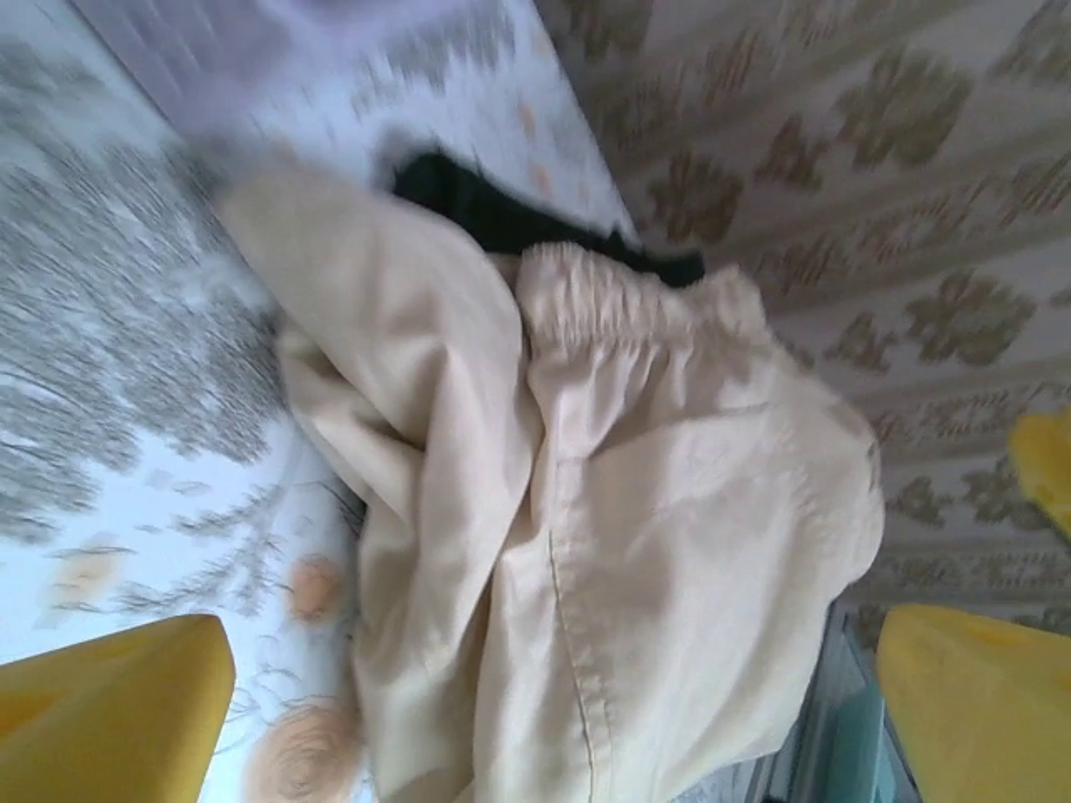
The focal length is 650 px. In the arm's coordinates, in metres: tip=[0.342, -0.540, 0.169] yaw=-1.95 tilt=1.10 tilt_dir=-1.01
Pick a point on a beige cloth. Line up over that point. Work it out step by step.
Beige cloth: at (623, 519)
Spot straight below the gripper: (170, 644)
Offset right in the image ~ 0.112 m
Offset up in the image ~ 0.039 m
Image right, in the arm's axes = (cos(yaw), sin(yaw)) = (cos(-1.95), sin(-1.95)) = (-0.370, -0.929)
Image up, in the arm's axes = (-sin(yaw), cos(yaw)) = (0.929, -0.370)
Move = offset right * image right + offset up * image up = 0.112 * (-0.370, -0.929) + 0.039 * (0.929, -0.370) = (-0.005, -0.118) m
Goal = tip + move = (0.342, -0.540) + (-0.005, -0.118) = (0.337, -0.658) m
Length of the move = sqrt((-0.005)**2 + (-0.118)**2) = 0.118 m
Lined up before moving (within 0.02 m)? 0.118 >= 0.02, so no
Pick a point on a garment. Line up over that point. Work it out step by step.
Garment: at (432, 183)
Spot straight below the gripper: (170, 644)
Offset right in the image ~ 0.061 m
Offset up in the image ~ 0.179 m
Image right, in the arm's axes = (cos(yaw), sin(yaw)) = (cos(-1.95), sin(-1.95)) = (-0.370, -0.929)
Image up, in the arm's axes = (-sin(yaw), cos(yaw)) = (0.929, -0.370)
Move = offset right * image right + offset up * image up = 0.061 * (-0.370, -0.929) + 0.179 * (0.929, -0.370) = (0.144, -0.123) m
Goal = tip + move = (0.342, -0.540) + (0.144, -0.123) = (0.486, -0.663) m
Length of the move = sqrt(0.144**2 + (-0.123)**2) = 0.189 m
Lined up before moving (within 0.02 m)? 0.189 >= 0.02, so no
